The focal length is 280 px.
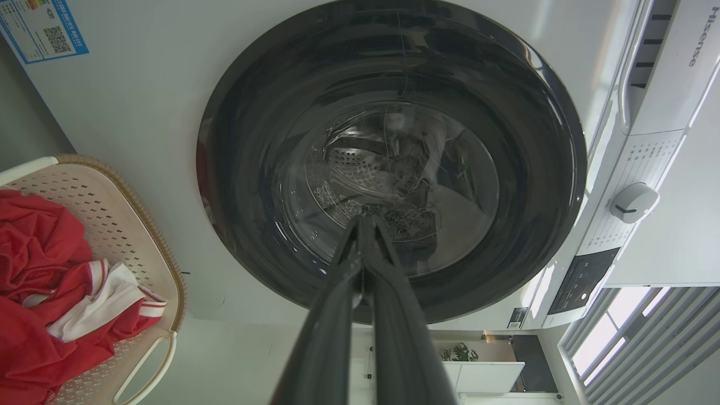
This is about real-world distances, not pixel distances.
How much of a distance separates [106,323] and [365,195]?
0.406 metres

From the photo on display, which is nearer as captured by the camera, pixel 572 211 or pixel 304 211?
pixel 572 211

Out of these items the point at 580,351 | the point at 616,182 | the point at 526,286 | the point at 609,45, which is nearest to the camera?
the point at 609,45

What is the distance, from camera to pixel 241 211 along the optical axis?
0.387 metres

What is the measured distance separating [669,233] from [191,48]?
70.9cm

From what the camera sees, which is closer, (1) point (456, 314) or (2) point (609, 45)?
(2) point (609, 45)

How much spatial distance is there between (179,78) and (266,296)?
0.389 meters

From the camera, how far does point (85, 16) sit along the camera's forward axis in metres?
0.290

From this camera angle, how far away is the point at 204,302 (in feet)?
1.865

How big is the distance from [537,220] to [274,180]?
0.342 metres

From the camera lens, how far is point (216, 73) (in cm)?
31.1

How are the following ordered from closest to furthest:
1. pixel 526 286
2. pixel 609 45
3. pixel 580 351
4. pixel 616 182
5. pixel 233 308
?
pixel 609 45, pixel 616 182, pixel 526 286, pixel 233 308, pixel 580 351

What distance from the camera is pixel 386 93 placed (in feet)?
1.045

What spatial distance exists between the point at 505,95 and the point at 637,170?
0.753ft

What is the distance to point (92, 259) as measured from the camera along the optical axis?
38.5 centimetres

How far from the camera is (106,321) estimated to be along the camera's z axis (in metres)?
0.362

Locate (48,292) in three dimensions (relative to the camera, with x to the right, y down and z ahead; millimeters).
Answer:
(-393, 112, 324)

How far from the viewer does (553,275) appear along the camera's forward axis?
1.473ft

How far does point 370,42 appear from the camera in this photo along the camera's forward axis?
0.272m

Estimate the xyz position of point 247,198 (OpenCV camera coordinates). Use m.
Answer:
(-0.154, -0.005, 0.379)

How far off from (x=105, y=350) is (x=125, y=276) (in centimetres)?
10.3

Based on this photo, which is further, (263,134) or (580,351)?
(580,351)

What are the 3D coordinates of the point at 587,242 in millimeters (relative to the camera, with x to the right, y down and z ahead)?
(344, 60, 409)
